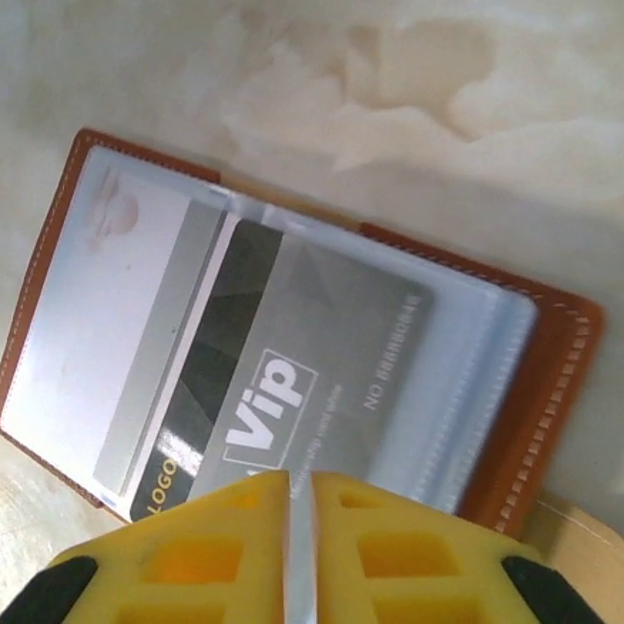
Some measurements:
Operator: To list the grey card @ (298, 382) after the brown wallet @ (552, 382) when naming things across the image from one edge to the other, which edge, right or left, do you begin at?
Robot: Right
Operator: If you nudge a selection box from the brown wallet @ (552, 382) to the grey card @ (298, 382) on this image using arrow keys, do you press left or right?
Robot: Left
